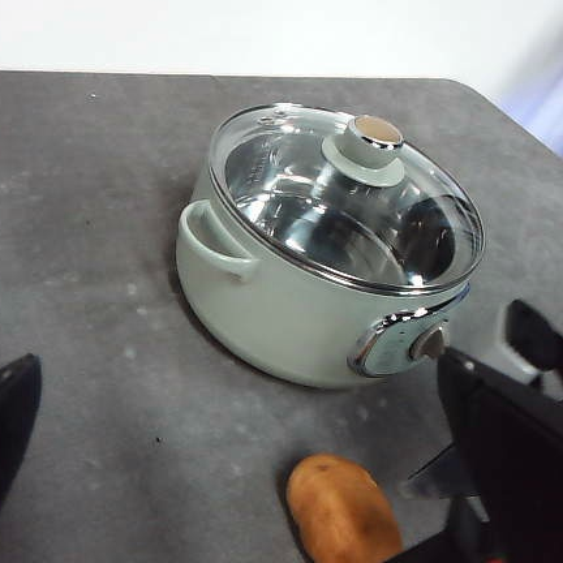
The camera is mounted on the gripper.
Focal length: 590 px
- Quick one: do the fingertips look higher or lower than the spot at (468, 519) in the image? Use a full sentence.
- The fingertips are higher in the image.
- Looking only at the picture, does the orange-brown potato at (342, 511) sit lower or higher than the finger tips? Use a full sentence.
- In the picture, the orange-brown potato at (342, 511) appears lower than the finger tips.
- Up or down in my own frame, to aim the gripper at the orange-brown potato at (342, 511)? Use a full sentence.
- To aim directly at the orange-brown potato at (342, 511), the end effector must shift, in its own frame, down.
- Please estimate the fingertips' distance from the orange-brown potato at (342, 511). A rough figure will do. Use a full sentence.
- The orange-brown potato at (342, 511) is located 28 cm from the end effector's fingertips.
